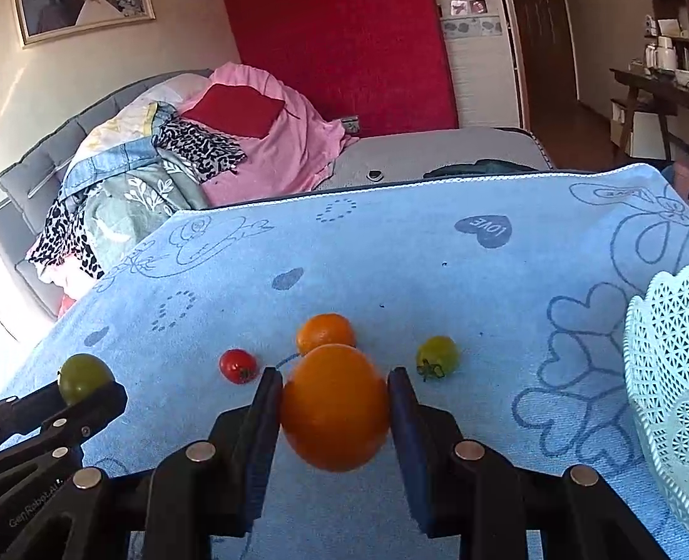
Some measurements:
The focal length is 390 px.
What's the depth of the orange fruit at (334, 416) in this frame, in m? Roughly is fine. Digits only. 0.1
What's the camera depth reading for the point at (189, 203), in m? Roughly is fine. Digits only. 1.1
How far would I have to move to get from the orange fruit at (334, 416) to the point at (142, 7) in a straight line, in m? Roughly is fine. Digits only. 3.0
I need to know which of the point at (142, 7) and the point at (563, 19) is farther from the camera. point at (563, 19)
